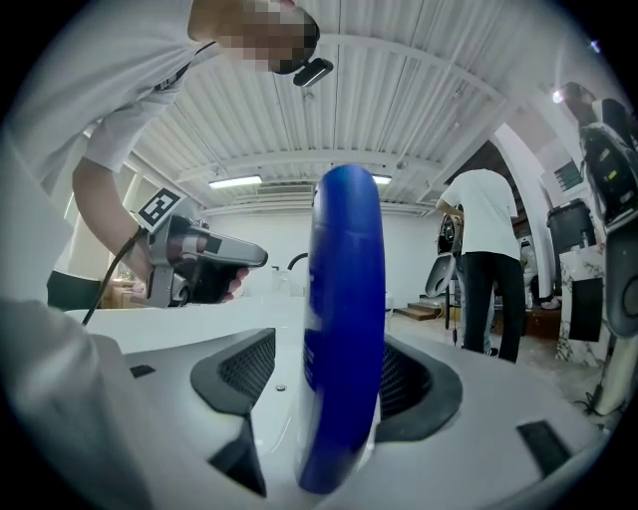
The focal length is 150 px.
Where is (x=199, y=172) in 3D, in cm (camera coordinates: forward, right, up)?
(224.7, -232.0, 157.5)

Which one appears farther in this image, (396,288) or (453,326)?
(396,288)

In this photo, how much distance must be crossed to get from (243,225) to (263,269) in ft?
4.304

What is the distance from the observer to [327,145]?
2169mm

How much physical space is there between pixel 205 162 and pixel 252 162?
108.1 cm

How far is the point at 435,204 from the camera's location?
3.102 metres

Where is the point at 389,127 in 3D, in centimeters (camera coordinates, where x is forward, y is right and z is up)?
(173.2, 102.9, 187.6)

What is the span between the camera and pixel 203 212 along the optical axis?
3.369 metres

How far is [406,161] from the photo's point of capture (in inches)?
78.82

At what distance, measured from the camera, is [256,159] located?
2235 mm

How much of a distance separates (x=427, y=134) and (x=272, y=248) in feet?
12.531

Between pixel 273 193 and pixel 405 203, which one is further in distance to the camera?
pixel 405 203

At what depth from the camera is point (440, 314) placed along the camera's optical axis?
88.14 inches

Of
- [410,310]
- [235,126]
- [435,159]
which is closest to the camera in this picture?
[235,126]

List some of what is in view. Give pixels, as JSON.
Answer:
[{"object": "bottle", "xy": [345, 320]}]

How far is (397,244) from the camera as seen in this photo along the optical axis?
3574mm

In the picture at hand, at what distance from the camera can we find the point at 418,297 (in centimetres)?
331.4

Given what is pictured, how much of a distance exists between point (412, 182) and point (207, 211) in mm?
5067
